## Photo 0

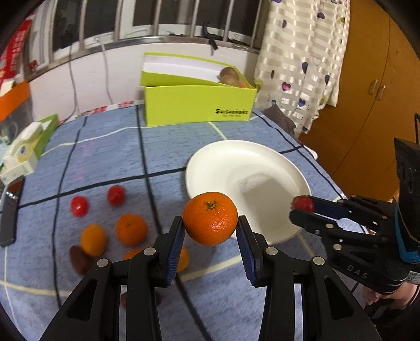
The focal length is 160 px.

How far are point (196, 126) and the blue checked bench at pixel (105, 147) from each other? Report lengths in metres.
roughly 0.206 metres
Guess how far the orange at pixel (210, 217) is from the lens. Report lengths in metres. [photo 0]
I'd say 0.103 metres.
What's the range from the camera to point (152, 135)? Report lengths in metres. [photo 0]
The camera is 0.310 metres from point (152, 135).
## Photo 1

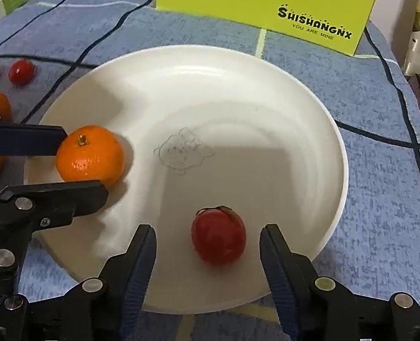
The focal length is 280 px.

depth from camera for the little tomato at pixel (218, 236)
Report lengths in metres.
Close to 0.118 metres.
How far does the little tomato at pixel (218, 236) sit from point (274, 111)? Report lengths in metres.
Roughly 0.111 metres in a straight line.
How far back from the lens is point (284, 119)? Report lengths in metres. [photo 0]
0.651 metres.
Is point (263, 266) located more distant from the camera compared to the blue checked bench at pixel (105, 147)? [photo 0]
Nope.
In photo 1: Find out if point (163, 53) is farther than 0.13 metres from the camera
Yep.
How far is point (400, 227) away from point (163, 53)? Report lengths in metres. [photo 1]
0.218 metres
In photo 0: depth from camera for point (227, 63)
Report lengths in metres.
0.552 metres, roughly.
